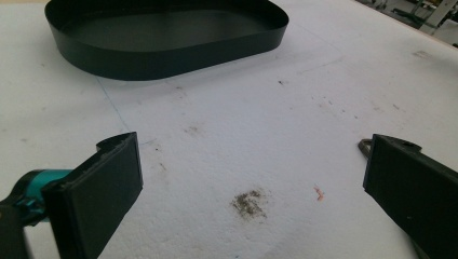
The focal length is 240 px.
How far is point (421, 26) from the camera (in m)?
1.935
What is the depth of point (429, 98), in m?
0.316
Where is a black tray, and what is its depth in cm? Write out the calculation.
Location: (140, 40)
Endpoints: (55, 39), (281, 39)
Size in pixels = 281 - 55 = 226 px
Actual size ~ 25.4 cm
Depth = focal length * actual size / size in pixels = 240 * 25.4 / 226 = 27.0 cm
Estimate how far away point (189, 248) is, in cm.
13.1
